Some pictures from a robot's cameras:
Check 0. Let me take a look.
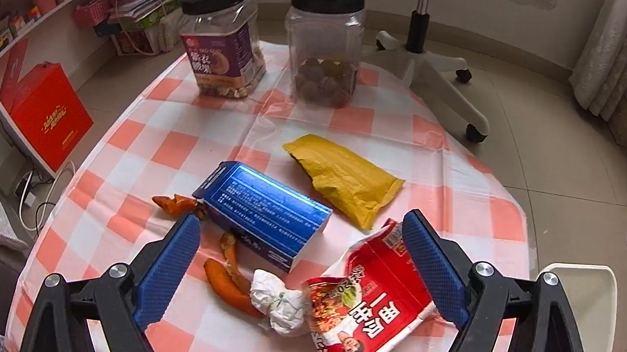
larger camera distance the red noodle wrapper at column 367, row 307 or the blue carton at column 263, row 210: blue carton
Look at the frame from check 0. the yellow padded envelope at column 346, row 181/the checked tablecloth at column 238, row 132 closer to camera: yellow padded envelope
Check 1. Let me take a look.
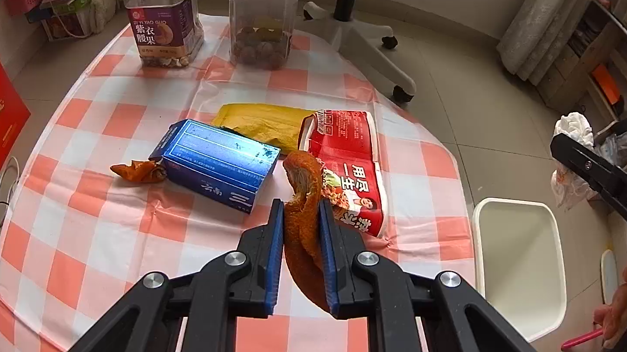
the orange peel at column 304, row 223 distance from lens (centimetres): 11
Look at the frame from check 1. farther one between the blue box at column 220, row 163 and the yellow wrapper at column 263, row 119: yellow wrapper
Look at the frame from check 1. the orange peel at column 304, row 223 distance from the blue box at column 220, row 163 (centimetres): 17
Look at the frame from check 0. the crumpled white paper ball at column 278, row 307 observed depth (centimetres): 18
